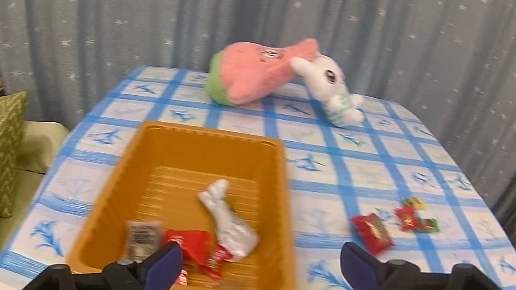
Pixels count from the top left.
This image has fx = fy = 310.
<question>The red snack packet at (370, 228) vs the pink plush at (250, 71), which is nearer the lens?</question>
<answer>the red snack packet</answer>
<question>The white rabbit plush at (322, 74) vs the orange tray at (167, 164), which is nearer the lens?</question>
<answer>the orange tray</answer>
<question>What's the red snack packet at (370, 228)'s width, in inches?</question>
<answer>about 1.5 inches</answer>
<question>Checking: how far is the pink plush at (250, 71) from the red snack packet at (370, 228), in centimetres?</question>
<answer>about 37.8 centimetres</answer>
